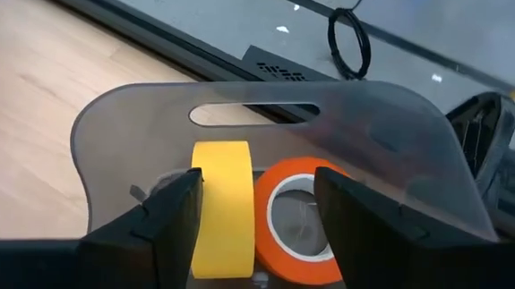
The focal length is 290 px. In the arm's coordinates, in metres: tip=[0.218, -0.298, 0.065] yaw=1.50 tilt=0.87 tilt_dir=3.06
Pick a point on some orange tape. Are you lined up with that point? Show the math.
Orange tape: pixel (301, 222)
Going straight down, the gripper lands at: (255, 185)
Error right in the picture: about 0.030 m
Error up in the picture: about -0.003 m
Picture right, in the arm's axes = (cos(yaw), sin(yaw)) = (cos(1.50), sin(1.50)) = (0.071, 0.997)
Picture up, in the arm's axes = (-sin(yaw), cos(yaw)) = (-0.997, 0.071)
Move = error right * picture right + error up * picture up = 0.030 * (0.071, 0.997) + (-0.003) * (-0.997, 0.071) = (0.005, 0.030) m
Goal = tip + move = (0.218, -0.298) + (0.005, 0.030) = (0.223, -0.268) m
Length of the move = sqrt(0.005^2 + 0.030^2) = 0.030 m
Lined up (within 0.02 m)? 0.030 >= 0.02, so no
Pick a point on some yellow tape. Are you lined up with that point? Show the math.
Yellow tape: pixel (221, 204)
Going straight down, the gripper lands at: (255, 185)
Error right in the picture: about -0.014 m
Error up in the picture: about -0.007 m
Picture right, in the arm's axes = (cos(yaw), sin(yaw)) = (cos(1.50), sin(1.50)) = (0.071, 0.997)
Picture up, in the arm's axes = (-sin(yaw), cos(yaw)) = (-0.997, 0.071)
Move = error right * picture right + error up * picture up = -0.014 * (0.071, 0.997) + (-0.007) * (-0.997, 0.071) = (0.006, -0.014) m
Goal = tip + move = (0.218, -0.298) + (0.006, -0.014) = (0.224, -0.312) m
Length of the move = sqrt(0.006^2 + (-0.014)^2) = 0.015 m
Lined up (within 0.02 m)? 0.015 < 0.02, so yes
